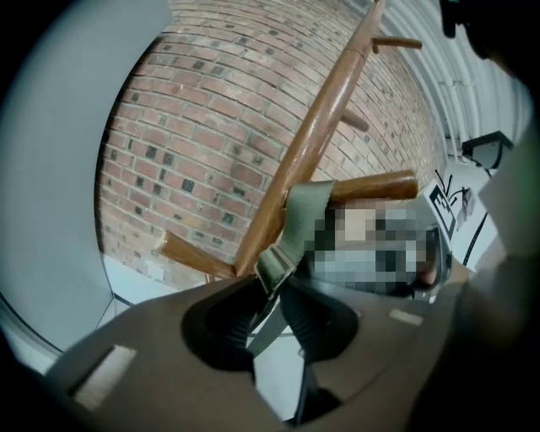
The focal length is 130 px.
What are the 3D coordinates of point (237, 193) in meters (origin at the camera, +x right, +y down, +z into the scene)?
(-0.111, -0.077, 0.443)

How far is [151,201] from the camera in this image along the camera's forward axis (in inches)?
15.10

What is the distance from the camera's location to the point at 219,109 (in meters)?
0.330

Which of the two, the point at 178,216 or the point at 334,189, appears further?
the point at 178,216

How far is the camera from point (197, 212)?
43.7 cm

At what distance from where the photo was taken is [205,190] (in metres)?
0.416

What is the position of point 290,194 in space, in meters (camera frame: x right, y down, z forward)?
(0.021, -0.020, 0.121)

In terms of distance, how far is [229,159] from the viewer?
396 mm

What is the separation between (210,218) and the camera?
45.5 centimetres

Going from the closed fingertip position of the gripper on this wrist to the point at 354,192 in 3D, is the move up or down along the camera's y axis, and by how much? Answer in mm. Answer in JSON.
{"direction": "up", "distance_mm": 71}

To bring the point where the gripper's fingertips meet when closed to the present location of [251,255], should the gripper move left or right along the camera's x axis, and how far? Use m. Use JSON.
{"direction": "left", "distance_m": 0.027}

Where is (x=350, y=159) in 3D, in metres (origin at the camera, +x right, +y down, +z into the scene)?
(0.356, -0.241, 0.474)

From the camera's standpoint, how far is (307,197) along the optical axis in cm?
11.0

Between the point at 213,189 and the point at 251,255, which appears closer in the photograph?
the point at 251,255

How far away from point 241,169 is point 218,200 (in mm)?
139

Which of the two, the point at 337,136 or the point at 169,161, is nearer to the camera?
the point at 169,161

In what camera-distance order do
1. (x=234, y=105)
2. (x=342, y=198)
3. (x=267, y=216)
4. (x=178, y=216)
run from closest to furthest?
(x=342, y=198) < (x=267, y=216) < (x=234, y=105) < (x=178, y=216)

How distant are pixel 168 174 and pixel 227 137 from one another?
24.5cm

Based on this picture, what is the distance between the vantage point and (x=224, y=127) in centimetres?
35.6

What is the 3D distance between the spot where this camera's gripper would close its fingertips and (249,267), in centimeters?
4.0

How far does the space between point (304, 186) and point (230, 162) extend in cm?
36.1

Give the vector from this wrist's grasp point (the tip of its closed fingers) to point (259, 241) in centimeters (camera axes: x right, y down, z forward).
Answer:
(-1.7, -2.7, 1.4)

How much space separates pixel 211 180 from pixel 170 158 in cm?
16.7

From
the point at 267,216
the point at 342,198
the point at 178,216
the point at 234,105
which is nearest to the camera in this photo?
the point at 342,198

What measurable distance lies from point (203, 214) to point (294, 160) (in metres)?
0.433

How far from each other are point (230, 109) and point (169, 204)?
401 mm

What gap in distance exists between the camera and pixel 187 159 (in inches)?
14.44
